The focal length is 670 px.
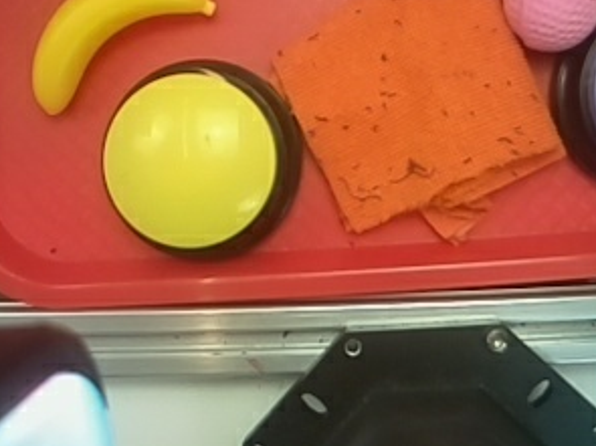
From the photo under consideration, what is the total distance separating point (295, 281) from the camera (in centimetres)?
29.1

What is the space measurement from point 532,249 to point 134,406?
186mm

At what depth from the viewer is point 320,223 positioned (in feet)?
0.968

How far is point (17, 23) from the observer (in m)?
0.302

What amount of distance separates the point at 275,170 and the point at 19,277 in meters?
0.122

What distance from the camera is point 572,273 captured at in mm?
281

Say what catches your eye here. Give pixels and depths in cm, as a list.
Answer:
- banana [104, 21]: 28.1 cm
- yellow button [192, 158]: 26.7 cm

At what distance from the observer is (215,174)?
268 millimetres

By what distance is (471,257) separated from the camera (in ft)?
0.945

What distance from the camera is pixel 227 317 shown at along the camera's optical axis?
29.9cm

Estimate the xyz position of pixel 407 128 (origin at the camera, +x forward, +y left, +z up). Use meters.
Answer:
(0.279, -0.046, 0.040)

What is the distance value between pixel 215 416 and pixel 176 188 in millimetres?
104

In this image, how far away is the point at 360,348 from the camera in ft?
0.923

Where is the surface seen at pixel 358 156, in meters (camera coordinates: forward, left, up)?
(0.285, -0.025, 0.028)

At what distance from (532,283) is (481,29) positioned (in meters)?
0.114
